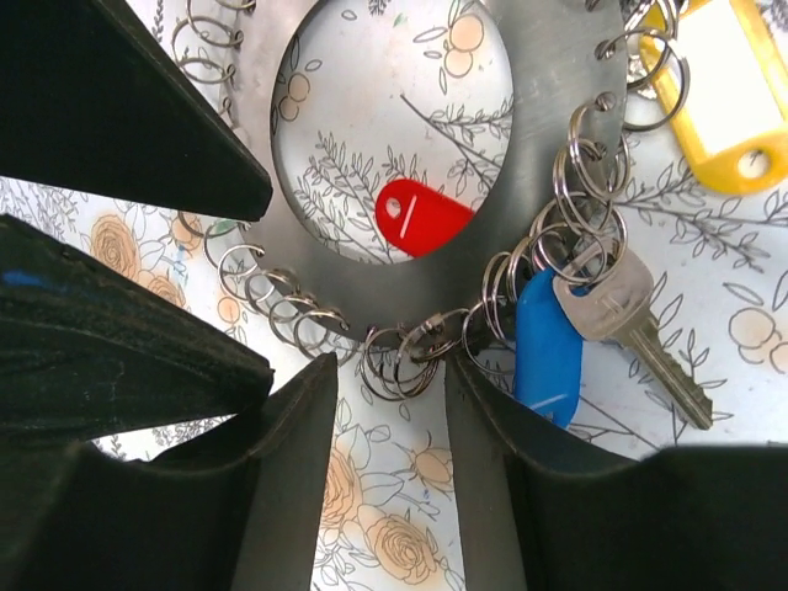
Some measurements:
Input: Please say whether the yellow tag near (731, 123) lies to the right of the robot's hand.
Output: Yes
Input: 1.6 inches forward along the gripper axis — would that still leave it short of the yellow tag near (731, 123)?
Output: No
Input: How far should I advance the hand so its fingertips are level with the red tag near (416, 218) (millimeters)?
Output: Roughly 33 millimeters ahead of the tips.
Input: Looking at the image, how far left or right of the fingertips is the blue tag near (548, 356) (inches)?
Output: Maybe 1.6 inches right.
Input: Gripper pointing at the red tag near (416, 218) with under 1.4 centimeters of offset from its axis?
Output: No
